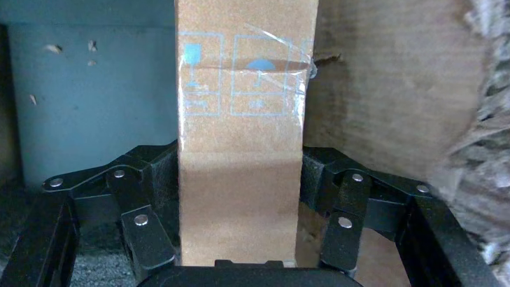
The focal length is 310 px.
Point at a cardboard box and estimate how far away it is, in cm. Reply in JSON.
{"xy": [245, 3], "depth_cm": 11.2}
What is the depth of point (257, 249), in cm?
13.1
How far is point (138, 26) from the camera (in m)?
0.27
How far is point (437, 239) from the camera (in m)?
0.08
